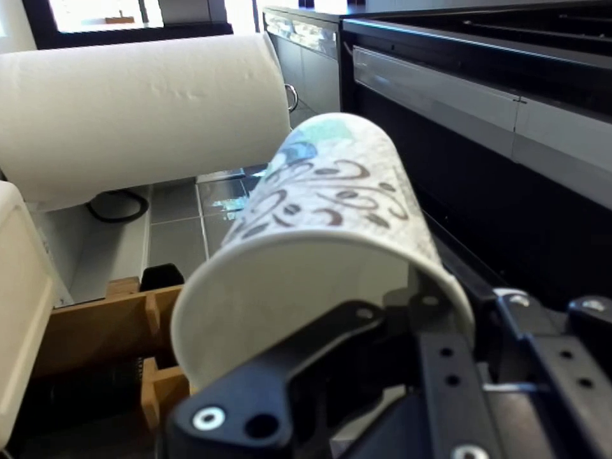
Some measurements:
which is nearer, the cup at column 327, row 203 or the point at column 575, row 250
the cup at column 327, row 203
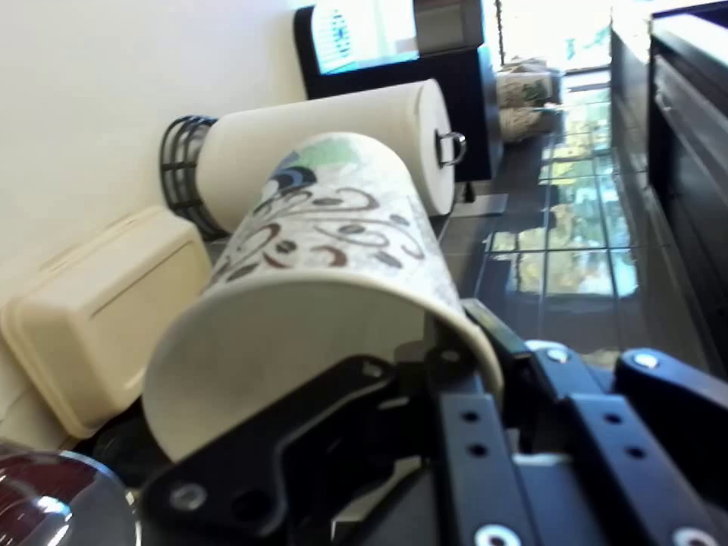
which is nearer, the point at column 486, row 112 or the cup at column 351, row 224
the cup at column 351, row 224
